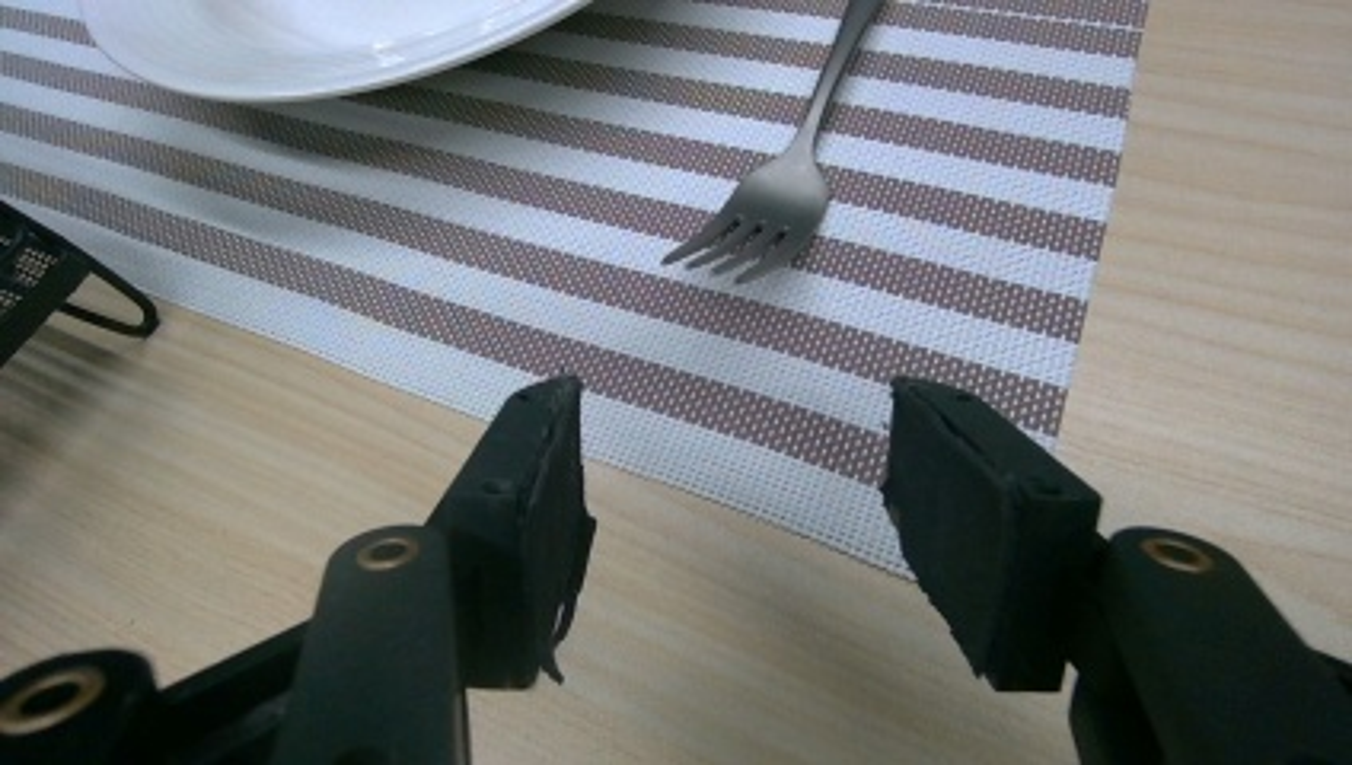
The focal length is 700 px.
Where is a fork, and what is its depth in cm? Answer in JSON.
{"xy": [766, 218], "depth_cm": 17.0}
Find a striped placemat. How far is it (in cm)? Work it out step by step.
Location: (479, 253)
Endpoints: (151, 288), (1088, 288)
Size in the image = 1088 - 151 = 937 px
True size ≈ 24.4 cm
Depth = focal length × true size / size in the image = 700 × 24.4 / 937 = 18.2 cm
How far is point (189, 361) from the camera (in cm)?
18.1
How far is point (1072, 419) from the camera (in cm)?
13.9
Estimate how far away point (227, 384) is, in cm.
17.6
